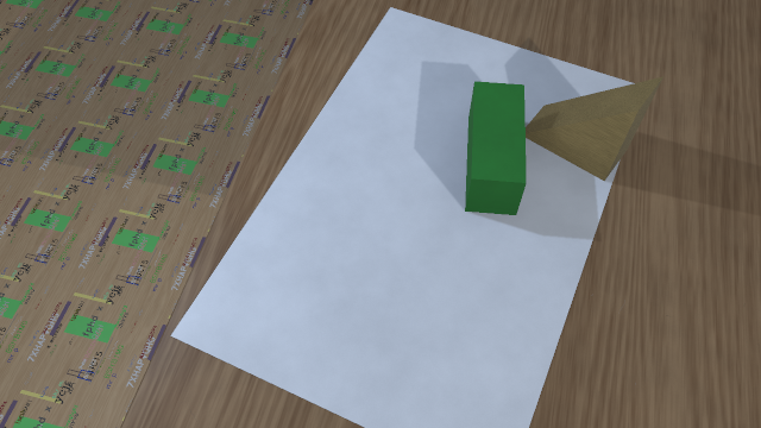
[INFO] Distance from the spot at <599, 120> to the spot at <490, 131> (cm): 9.1
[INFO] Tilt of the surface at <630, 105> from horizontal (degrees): 47
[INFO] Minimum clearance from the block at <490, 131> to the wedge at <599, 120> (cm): 0.4
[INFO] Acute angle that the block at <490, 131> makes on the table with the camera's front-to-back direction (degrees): 6
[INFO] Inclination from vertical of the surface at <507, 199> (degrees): 0
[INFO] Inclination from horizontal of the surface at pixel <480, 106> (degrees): 0
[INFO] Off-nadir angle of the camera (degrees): 32
